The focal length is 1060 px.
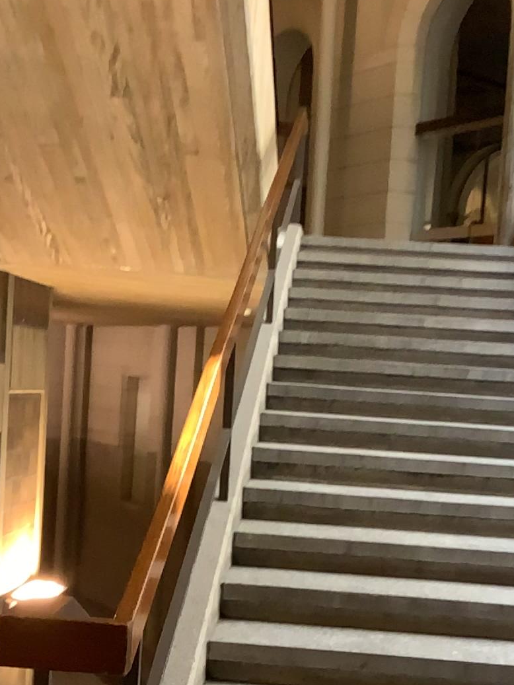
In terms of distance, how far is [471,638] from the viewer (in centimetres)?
386

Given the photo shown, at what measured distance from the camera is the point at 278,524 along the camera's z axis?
4.49 m

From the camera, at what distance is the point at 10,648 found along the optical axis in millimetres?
2592

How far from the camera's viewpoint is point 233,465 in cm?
419

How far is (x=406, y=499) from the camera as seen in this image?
4683 mm

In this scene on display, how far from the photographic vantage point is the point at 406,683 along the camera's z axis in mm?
3650

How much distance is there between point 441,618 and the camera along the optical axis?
3.94 metres

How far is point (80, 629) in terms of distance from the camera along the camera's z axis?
252 centimetres
